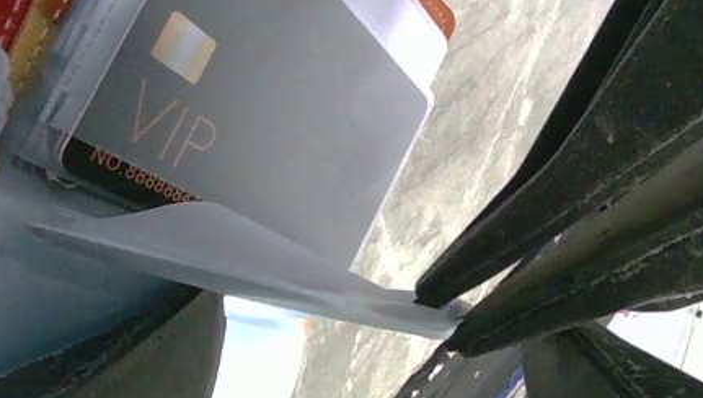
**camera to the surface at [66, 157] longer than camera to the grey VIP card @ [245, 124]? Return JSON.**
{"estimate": false}

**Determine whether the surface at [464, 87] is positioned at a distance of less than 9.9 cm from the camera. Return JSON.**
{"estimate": false}

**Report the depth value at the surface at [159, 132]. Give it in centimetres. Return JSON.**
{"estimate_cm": 12.4}

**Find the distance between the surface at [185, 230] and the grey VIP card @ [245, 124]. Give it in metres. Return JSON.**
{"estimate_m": 0.030}

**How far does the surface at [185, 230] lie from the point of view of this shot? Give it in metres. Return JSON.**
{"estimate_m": 0.119}

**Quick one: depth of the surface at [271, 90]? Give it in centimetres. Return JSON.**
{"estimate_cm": 14.4}

